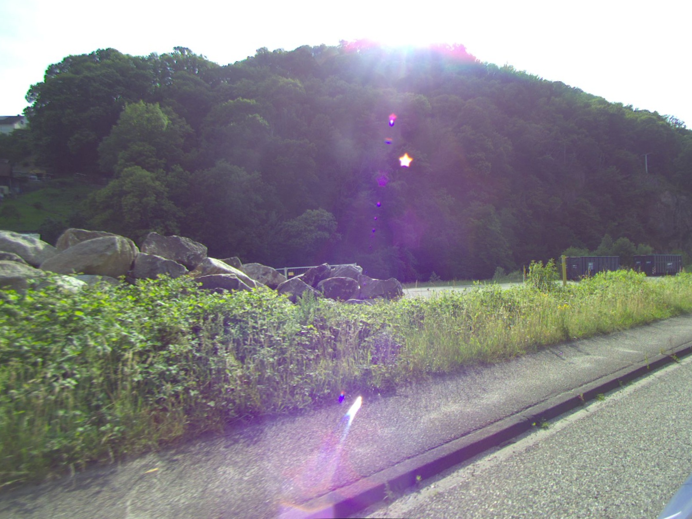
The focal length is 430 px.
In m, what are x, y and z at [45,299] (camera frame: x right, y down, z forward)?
(-3.20, 0.41, 4.75)

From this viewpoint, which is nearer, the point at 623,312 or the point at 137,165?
the point at 623,312

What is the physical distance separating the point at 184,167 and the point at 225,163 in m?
13.7

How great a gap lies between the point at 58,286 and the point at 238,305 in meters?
2.13

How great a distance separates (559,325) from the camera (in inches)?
291

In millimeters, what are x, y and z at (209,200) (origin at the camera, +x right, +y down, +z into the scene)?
(-22427, -9480, 72015)

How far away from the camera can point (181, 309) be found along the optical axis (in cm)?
528

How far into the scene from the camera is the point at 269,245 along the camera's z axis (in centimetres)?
7185

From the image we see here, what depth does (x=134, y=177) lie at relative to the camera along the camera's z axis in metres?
61.7

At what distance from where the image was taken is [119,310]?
4.78 metres

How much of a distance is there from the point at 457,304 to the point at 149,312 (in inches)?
178

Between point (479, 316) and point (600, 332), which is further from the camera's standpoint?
point (600, 332)

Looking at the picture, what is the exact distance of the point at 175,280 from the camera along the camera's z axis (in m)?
6.39

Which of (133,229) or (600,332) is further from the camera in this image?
(133,229)

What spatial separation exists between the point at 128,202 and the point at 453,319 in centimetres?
6219

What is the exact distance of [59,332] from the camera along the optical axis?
4.04m

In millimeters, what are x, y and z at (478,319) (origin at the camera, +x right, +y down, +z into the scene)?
(2088, 906, 6655)

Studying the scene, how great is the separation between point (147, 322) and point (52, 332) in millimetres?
799

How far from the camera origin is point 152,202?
60.3 metres

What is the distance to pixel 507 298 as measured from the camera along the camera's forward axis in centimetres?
824

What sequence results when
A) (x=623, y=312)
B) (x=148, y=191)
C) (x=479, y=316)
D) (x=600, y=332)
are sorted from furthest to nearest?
(x=148, y=191)
(x=623, y=312)
(x=600, y=332)
(x=479, y=316)

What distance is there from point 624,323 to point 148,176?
68.3 m

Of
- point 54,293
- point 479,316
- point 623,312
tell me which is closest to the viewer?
point 54,293
